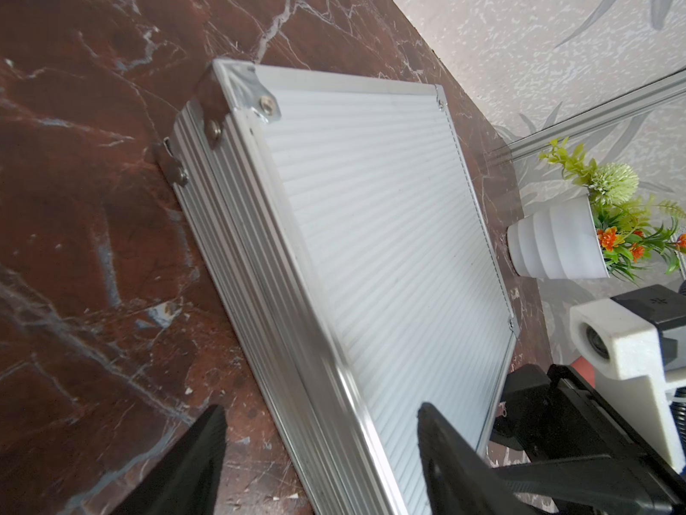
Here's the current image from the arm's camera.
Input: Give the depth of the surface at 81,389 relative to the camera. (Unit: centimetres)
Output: I'd estimate 9 centimetres.
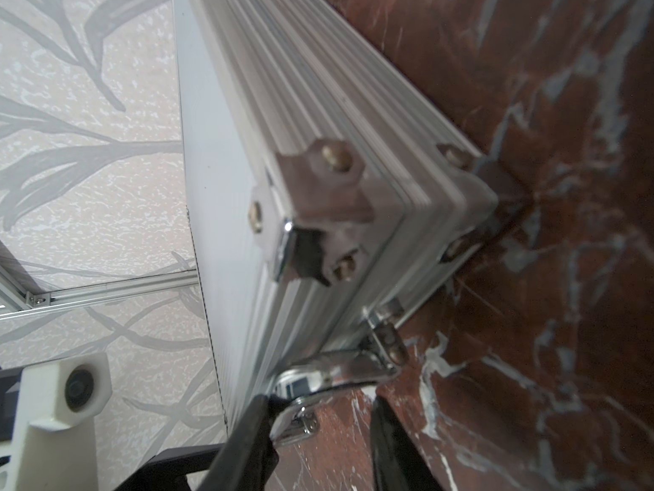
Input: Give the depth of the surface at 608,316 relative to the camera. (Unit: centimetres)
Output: I'd estimate 6 centimetres.
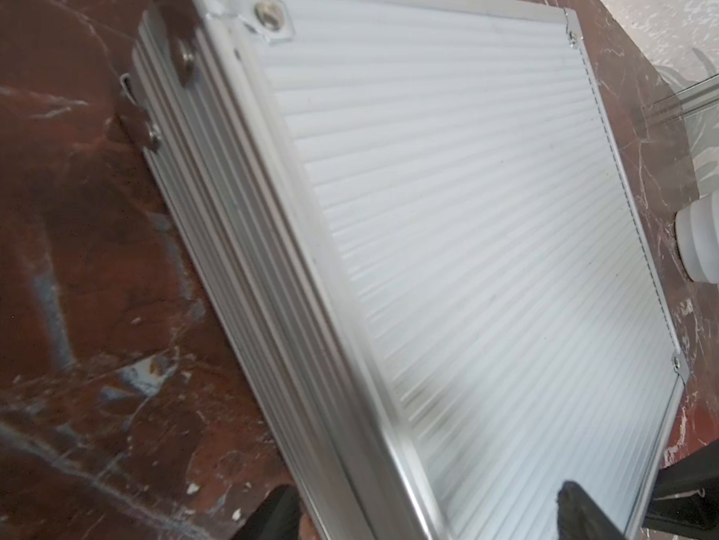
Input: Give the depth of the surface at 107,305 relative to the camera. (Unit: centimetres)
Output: I'd estimate 12 centimetres.
